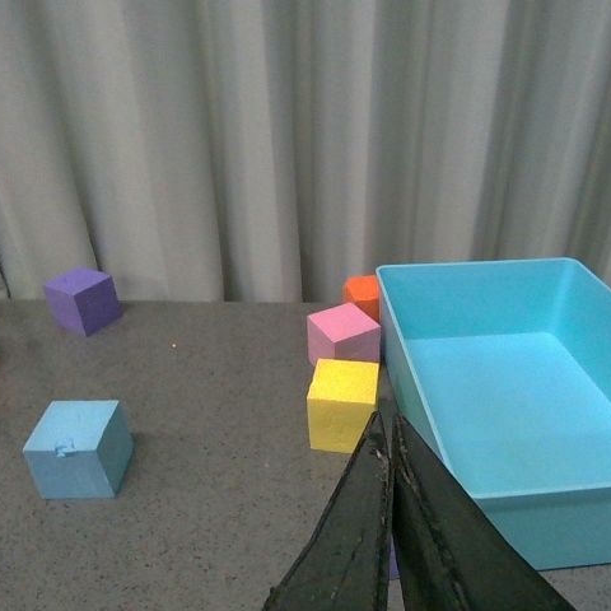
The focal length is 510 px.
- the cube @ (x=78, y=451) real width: 87 millimetres.
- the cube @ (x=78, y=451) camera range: 393 millimetres.
